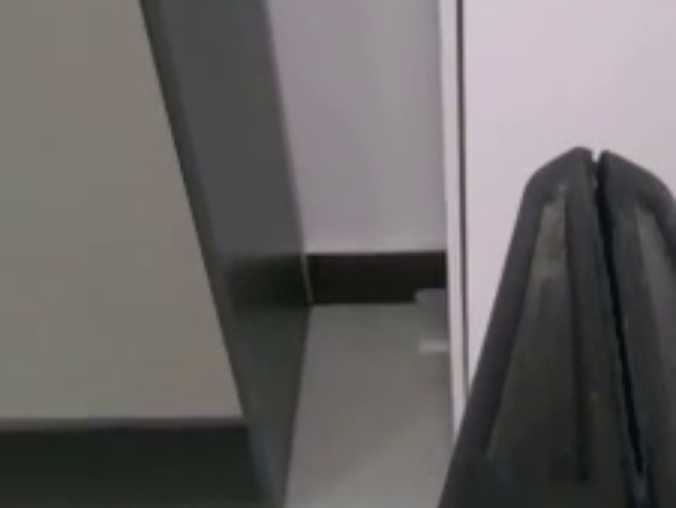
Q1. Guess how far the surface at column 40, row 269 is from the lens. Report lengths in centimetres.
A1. Somewhere near 85.2cm.

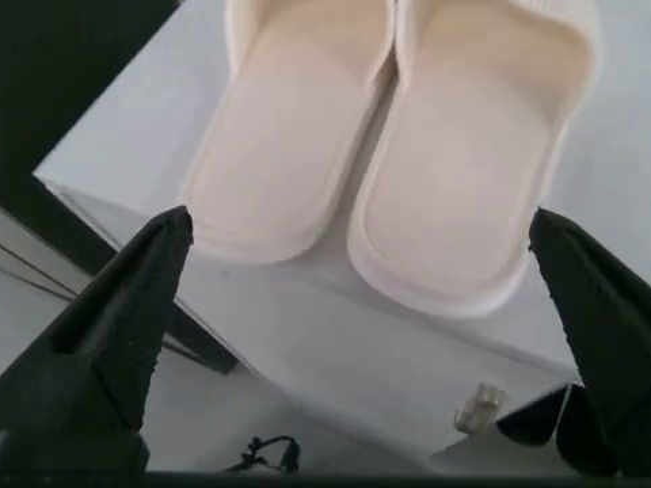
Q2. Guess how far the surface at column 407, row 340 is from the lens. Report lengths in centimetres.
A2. Somewhere near 25.9cm.

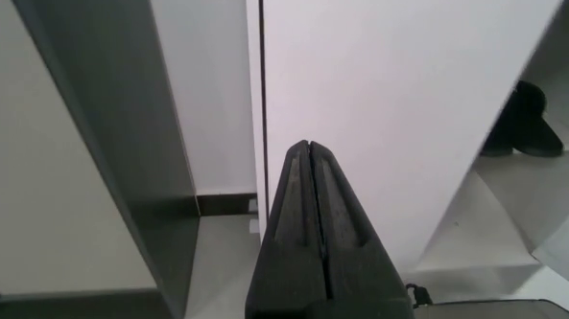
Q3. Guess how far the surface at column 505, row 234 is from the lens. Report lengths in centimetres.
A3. Somewhere near 69.4cm.

